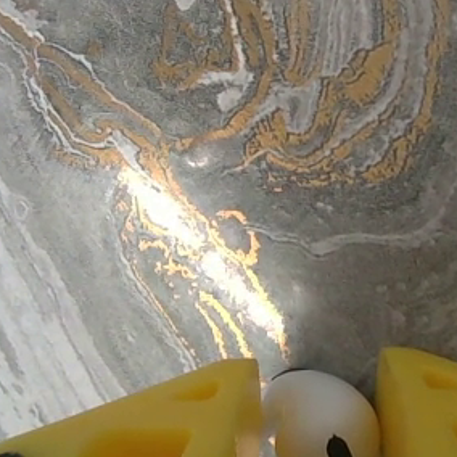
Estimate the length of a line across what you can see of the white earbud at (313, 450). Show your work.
Real span ≈ 1.5 cm
Endpoints: (275, 456), (381, 442)
Apparent span = √((381 − 275)² + (456 − 442)²) = 107 px
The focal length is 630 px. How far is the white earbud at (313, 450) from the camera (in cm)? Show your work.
Distance = focal length × real span ÷ apparent span = 630 × 1.5 ÷ 107 = 8.8 cm
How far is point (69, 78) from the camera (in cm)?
11.2
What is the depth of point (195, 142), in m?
0.10
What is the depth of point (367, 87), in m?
0.09
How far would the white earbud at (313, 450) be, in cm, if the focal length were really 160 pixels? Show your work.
Distance = focal length × real span ÷ apparent span = 160 × 1.5 ÷ 107 = 2.2 cm
